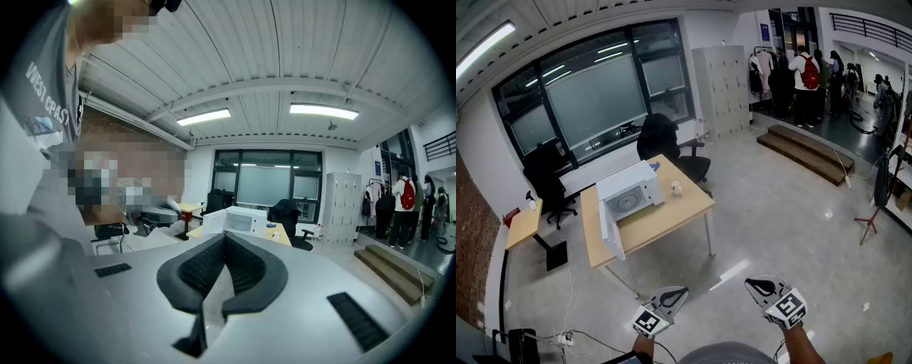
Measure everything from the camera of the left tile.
[INFO] range pixel (x=298, y=176) to the microwave at (x=239, y=219): 2.82 metres
[INFO] the microwave at (x=239, y=219) distance from viewpoint: 1.15 metres
[INFO] distance camera to pixel (x=298, y=176): 2.99 metres
[INFO] depth reading for pixel (x=237, y=169): 3.68 metres
